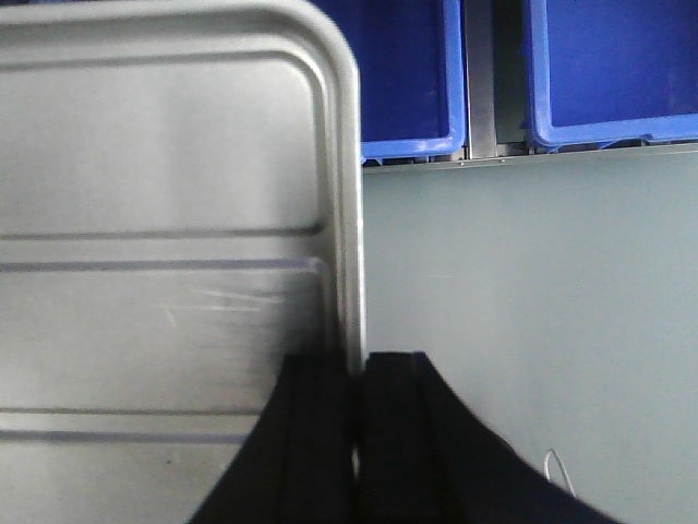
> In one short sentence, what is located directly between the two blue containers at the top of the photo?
A narrow metallic strip lies between the two blue containers.
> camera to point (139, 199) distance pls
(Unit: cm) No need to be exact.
12
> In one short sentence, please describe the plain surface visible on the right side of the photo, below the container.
It is a smooth, flat, pale grey-green surface.
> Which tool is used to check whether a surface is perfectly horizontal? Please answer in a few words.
A spirit level
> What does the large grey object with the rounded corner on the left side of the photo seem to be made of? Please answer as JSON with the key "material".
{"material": "metal"}
